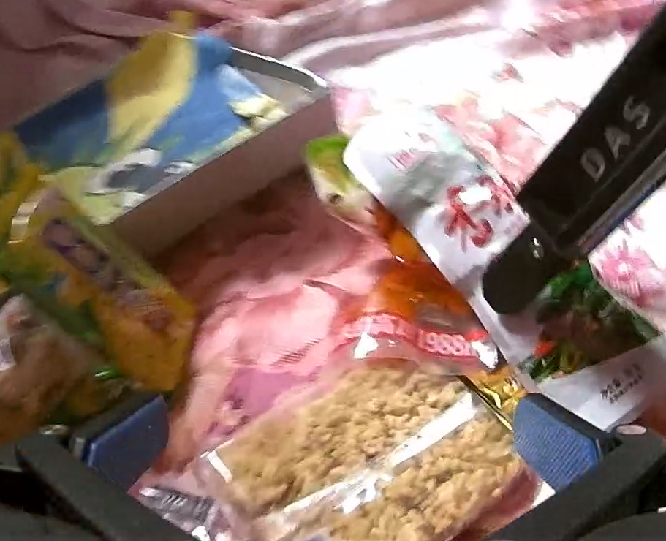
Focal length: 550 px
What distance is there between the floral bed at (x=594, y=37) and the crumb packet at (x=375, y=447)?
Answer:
Roughly 16.9 inches.
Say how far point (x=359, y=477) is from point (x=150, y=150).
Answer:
approx 11.9 inches
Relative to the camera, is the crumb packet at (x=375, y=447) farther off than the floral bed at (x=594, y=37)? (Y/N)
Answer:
N
